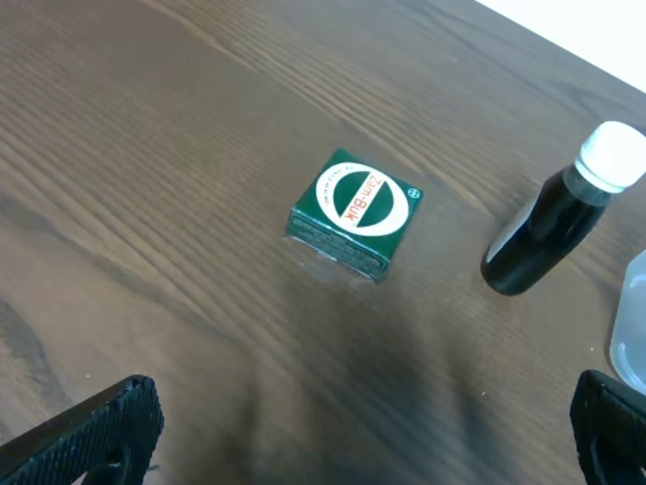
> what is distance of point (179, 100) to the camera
314 mm
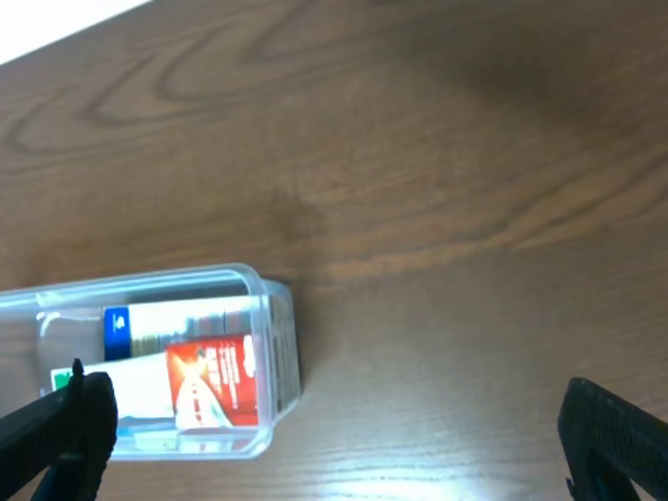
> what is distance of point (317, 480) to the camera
384 mm
